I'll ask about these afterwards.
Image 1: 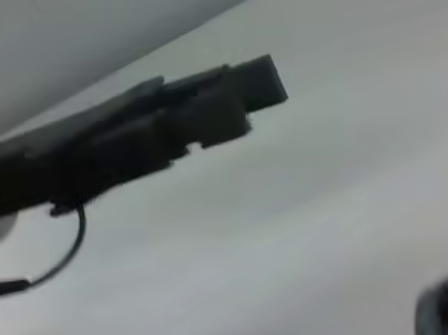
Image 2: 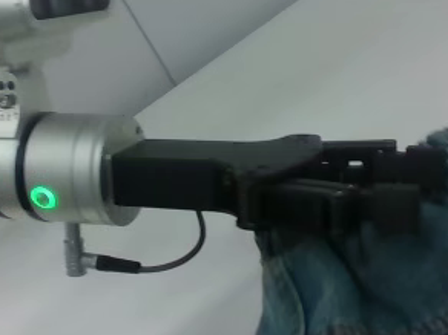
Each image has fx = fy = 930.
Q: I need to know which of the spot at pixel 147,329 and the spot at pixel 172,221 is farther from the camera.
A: The spot at pixel 172,221
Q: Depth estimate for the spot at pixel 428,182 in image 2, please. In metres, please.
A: 0.449 m
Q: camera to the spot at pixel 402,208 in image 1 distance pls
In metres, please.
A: 0.502 m
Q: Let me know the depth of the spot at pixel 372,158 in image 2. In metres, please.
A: 0.447 m
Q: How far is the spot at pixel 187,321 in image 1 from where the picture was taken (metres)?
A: 0.504 m
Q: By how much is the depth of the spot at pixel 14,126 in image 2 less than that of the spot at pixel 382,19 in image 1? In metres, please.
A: 0.182 m
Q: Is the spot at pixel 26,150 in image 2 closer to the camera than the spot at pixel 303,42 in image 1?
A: Yes
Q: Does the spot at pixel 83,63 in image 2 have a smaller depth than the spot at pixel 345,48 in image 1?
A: No
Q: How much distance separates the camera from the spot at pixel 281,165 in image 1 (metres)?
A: 0.572 m
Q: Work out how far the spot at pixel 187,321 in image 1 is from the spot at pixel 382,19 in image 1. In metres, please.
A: 0.269 m
